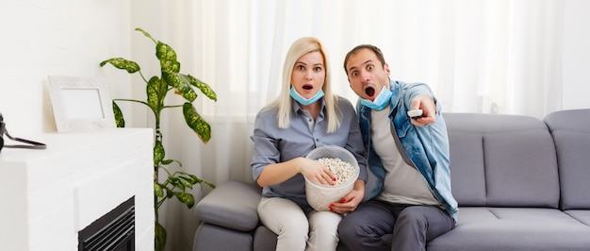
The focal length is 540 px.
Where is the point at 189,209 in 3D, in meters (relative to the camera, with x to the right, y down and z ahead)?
(-0.59, 0.47, 3.04)

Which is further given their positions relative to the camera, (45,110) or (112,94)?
(112,94)

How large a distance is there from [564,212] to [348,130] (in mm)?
1183

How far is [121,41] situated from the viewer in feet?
9.36

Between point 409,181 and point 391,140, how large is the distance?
21 cm

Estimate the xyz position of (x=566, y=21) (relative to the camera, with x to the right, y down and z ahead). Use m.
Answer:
(1.59, -0.61, 3.16)

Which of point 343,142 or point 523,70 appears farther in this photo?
point 523,70

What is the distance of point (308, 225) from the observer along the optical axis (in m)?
2.37

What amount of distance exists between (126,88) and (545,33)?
7.80 feet

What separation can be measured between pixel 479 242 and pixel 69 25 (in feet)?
6.35

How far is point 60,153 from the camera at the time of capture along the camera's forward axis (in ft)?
5.22

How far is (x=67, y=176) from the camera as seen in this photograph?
164cm

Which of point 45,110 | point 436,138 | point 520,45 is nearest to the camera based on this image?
point 45,110

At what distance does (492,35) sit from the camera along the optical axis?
3.11 m

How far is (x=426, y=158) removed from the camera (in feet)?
7.85

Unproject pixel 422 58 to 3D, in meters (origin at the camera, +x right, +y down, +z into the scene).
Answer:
(0.73, -0.39, 3.09)

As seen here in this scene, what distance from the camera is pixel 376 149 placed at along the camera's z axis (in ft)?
8.50

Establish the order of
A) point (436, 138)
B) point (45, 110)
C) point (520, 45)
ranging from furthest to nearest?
point (520, 45) → point (436, 138) → point (45, 110)

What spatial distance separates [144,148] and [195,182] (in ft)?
1.95

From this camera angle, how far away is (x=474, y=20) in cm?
307

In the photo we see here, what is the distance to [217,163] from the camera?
3125 mm

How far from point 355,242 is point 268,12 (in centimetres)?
144
